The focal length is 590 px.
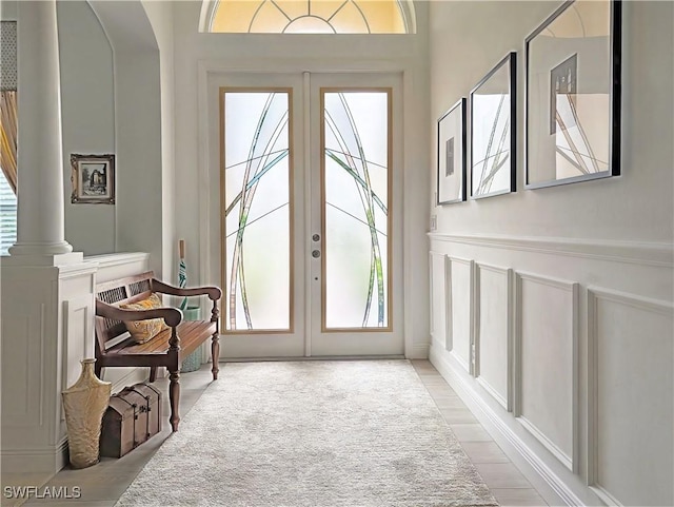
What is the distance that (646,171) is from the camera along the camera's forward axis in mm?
1652

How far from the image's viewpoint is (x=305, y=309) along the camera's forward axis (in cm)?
487

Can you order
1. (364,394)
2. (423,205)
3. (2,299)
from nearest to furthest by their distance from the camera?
(2,299) < (364,394) < (423,205)

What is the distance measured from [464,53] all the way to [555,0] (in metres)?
1.44

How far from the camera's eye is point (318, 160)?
484cm

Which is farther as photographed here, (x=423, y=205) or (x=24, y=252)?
(x=423, y=205)

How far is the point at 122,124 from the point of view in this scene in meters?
4.30

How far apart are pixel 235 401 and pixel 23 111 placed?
201 cm

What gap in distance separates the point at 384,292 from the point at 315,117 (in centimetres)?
155

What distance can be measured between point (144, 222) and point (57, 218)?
5.35 feet

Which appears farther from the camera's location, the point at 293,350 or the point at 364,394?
the point at 293,350

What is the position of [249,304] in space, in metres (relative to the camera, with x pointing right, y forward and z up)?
(-0.72, 4.87, -0.42)

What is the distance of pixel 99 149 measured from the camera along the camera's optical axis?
4.32 meters

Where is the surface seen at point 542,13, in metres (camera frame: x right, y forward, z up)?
(0.85, 2.45, 0.99)

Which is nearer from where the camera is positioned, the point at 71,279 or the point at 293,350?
the point at 71,279

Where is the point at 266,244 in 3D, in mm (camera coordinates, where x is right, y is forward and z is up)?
(-576, 4859, 78)

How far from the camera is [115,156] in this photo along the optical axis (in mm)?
4320

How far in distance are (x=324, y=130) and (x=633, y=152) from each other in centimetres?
334

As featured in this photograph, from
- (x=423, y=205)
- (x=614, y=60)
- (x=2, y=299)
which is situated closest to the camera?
(x=614, y=60)

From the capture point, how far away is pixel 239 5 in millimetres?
4844

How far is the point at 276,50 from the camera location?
4.77 metres

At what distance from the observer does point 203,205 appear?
187 inches

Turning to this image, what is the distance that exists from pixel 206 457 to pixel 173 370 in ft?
1.90
